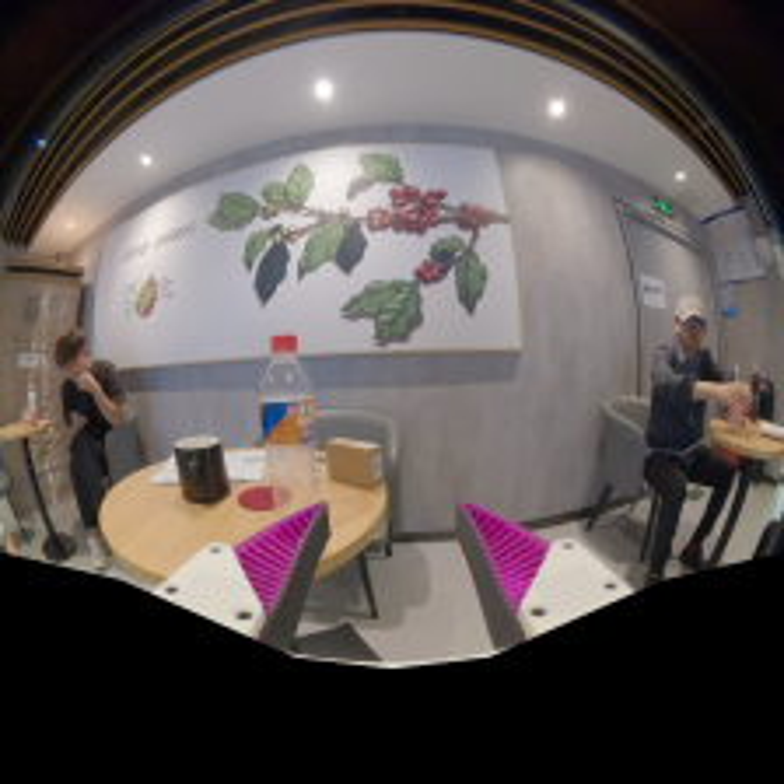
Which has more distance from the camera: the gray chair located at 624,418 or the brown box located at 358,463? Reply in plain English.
The gray chair is further.
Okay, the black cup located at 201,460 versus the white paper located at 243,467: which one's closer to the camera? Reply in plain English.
That would be the black cup.
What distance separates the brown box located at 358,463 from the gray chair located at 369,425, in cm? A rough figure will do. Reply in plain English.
~81 centimetres
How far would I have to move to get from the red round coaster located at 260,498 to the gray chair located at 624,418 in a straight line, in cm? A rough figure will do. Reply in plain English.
183 centimetres or so.
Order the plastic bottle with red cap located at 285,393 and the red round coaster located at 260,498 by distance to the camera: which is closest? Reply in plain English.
Looks like the plastic bottle with red cap.
